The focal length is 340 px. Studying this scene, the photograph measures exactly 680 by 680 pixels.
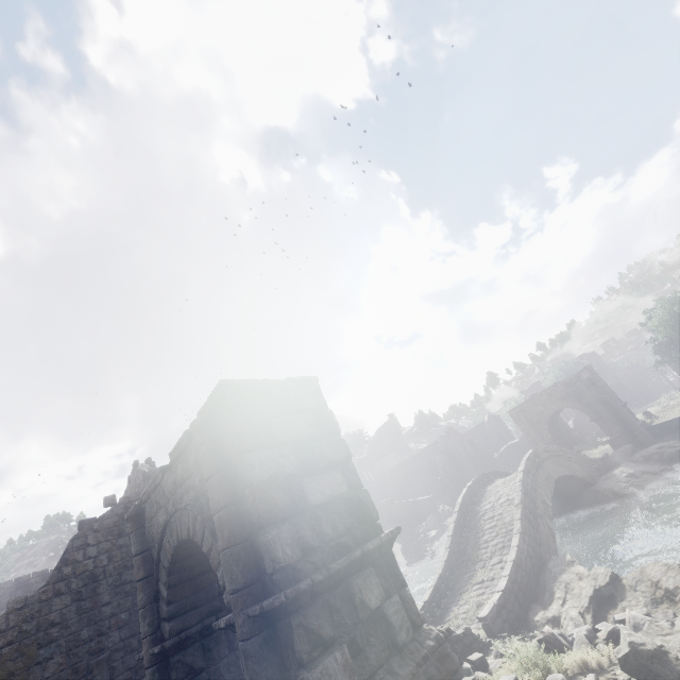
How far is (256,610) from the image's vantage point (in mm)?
5098

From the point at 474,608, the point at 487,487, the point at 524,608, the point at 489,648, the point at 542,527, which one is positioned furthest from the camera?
the point at 487,487

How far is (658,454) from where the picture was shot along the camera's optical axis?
67.1 feet

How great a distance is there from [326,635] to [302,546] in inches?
48.5

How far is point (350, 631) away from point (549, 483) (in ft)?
49.2

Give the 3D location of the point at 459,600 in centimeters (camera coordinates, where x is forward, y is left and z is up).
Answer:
(1290, -453, -990)

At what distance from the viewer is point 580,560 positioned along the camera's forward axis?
50.1ft

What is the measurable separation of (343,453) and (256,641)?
3405 mm

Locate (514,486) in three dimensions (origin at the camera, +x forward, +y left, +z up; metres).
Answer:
(16.64, -8.55, -7.15)

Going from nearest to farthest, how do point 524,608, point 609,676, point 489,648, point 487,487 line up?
point 609,676
point 489,648
point 524,608
point 487,487

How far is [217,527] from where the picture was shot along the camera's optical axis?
6.01 meters

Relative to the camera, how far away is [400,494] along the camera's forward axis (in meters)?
53.4

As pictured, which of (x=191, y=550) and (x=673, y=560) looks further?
(x=673, y=560)

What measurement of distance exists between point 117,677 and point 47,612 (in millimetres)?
3148

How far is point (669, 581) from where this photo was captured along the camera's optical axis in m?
7.93

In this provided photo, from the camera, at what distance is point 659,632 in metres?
5.30

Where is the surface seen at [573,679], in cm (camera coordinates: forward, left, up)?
(557, -382, -556)

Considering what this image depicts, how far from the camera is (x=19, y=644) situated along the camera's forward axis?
10578mm

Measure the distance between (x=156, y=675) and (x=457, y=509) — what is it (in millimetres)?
13787

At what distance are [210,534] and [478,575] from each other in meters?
11.6

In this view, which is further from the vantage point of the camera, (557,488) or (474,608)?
(557,488)

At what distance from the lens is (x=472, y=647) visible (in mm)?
7500

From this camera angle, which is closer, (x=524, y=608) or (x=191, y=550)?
(x=191, y=550)
